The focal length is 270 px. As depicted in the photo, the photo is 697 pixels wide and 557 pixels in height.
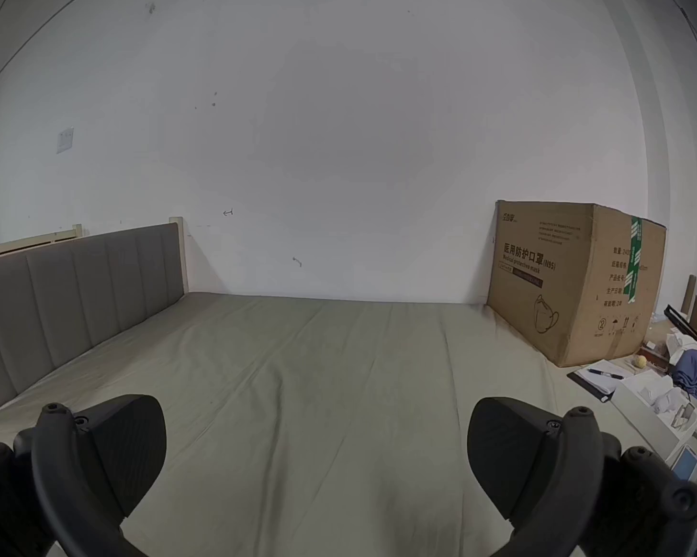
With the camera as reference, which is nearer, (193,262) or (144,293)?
(144,293)

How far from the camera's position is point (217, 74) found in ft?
3.17

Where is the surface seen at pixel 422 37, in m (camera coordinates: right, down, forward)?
(0.394, -1.136, 0.930)

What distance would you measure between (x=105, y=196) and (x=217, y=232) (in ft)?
2.69

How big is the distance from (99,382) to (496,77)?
6.328ft

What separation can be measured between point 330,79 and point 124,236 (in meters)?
1.08

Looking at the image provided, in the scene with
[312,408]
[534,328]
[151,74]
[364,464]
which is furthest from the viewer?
[151,74]

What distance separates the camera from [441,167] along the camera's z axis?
1.11 metres

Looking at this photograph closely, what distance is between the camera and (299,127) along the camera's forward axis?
3.475 ft

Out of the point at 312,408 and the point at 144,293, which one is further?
the point at 144,293

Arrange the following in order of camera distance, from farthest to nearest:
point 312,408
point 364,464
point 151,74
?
point 151,74
point 312,408
point 364,464

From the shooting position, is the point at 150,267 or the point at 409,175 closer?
the point at 150,267

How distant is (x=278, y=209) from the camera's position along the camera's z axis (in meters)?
1.16

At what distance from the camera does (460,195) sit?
1136 millimetres

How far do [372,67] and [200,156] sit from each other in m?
0.91

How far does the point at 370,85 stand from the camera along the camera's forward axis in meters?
1.01

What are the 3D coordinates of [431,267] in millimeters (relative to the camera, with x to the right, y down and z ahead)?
(381, -51, 1220)

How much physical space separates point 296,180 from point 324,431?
39.13 inches

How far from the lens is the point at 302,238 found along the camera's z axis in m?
1.19

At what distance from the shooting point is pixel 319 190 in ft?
3.72

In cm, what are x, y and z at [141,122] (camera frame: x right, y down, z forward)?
(-109.2, -84.2, 100.4)

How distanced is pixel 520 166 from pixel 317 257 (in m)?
1.08

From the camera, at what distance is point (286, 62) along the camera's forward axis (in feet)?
3.18
